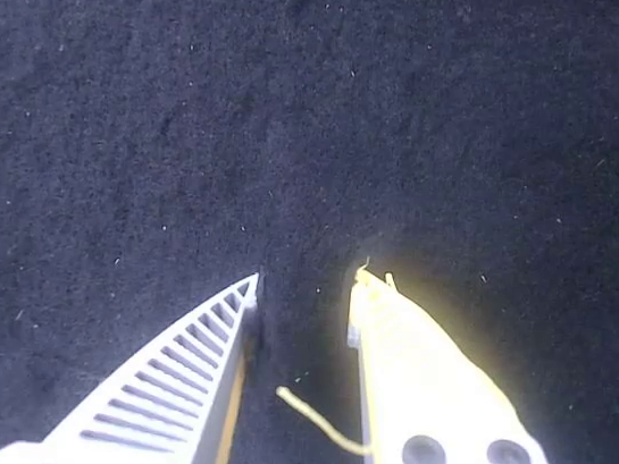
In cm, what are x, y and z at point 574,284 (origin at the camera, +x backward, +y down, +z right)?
(-15.4, 1.6, 7.9)

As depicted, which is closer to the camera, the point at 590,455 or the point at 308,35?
the point at 590,455

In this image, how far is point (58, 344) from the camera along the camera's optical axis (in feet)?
0.53

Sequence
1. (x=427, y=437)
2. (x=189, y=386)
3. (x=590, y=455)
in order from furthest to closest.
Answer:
(x=590, y=455) → (x=189, y=386) → (x=427, y=437)

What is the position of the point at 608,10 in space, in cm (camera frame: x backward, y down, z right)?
(-17.4, -7.6, 10.3)

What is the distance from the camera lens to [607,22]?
0.567ft

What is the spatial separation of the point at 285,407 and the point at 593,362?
0.09 meters

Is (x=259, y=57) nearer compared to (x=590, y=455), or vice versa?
(x=590, y=455)

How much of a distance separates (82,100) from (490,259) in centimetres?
14.6

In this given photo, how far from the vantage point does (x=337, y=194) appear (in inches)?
6.50

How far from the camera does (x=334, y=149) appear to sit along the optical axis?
0.17 m

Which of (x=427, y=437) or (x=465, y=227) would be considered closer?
(x=427, y=437)

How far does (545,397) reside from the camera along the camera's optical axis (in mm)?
148

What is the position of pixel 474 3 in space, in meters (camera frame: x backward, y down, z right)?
(-0.178, -0.080, 0.057)

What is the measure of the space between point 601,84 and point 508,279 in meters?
0.07

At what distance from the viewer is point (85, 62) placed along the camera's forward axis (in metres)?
0.18

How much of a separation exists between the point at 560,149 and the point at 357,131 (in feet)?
0.21

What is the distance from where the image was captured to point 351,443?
0.485 ft

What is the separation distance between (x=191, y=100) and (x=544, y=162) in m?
0.12

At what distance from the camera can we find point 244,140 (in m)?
0.17

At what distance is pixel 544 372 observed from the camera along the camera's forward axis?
149 millimetres

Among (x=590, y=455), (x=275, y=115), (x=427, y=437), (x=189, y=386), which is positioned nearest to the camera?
(x=427, y=437)

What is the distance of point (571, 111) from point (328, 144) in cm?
8.0
